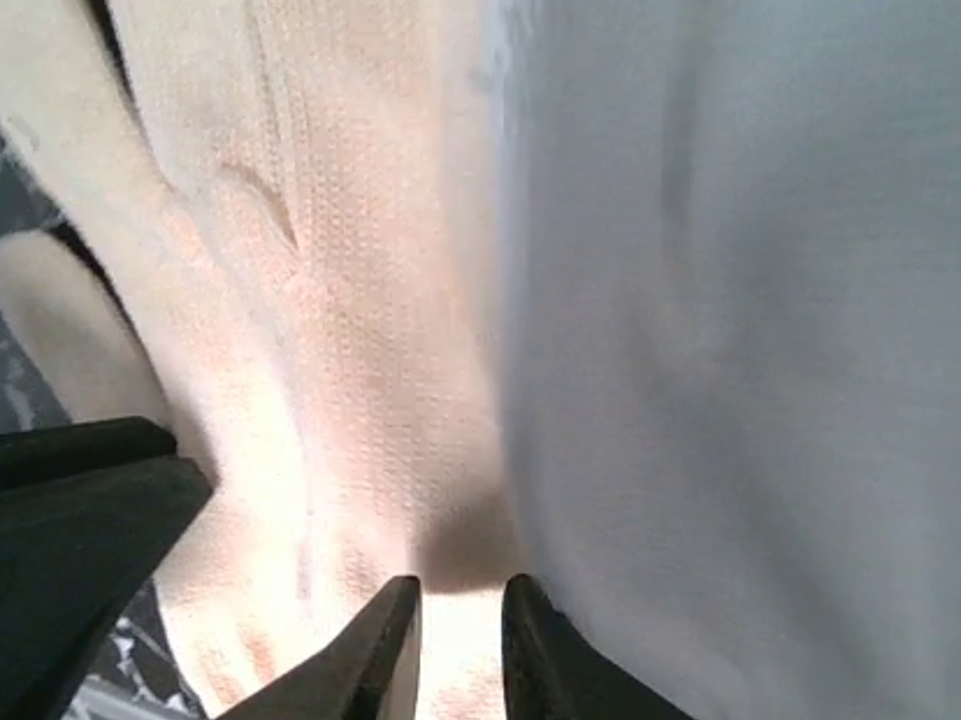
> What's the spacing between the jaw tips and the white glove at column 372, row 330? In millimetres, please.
That's about 46 millimetres.
